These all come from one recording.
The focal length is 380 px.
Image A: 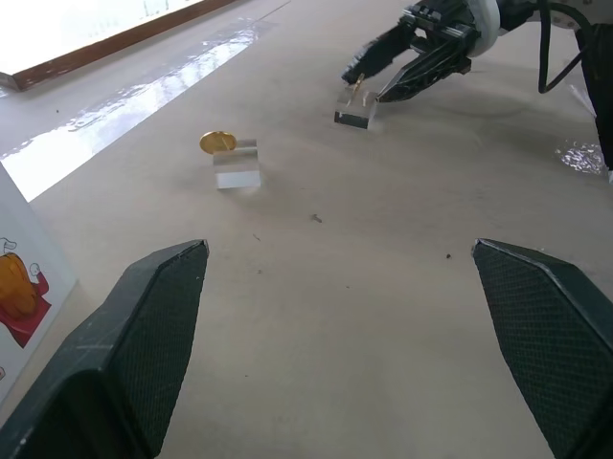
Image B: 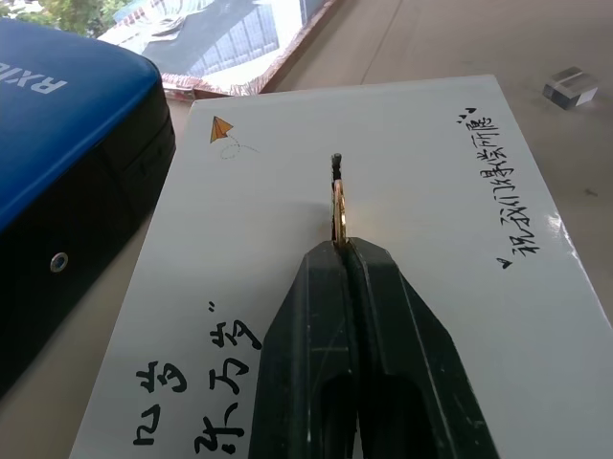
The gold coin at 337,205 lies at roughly 4.3 inches from the camera.
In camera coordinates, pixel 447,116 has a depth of 5.7 inches.
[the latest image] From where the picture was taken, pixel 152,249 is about 4.8 inches away.
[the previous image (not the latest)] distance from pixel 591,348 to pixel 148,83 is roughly 14.5 inches
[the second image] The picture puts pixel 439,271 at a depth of 4.2 inches.
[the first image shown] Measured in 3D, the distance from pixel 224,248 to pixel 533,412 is 6.1 inches.
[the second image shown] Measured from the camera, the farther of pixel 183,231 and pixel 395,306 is pixel 183,231.
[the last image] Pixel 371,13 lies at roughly 17.9 inches from the camera.
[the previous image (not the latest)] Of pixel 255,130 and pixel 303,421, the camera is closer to pixel 303,421.
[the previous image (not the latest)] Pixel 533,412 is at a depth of 3.0 inches.
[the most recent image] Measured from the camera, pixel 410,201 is 4.8 inches away.
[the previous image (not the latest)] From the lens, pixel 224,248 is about 7.9 inches away.
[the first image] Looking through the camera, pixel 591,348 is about 2.4 inches away.
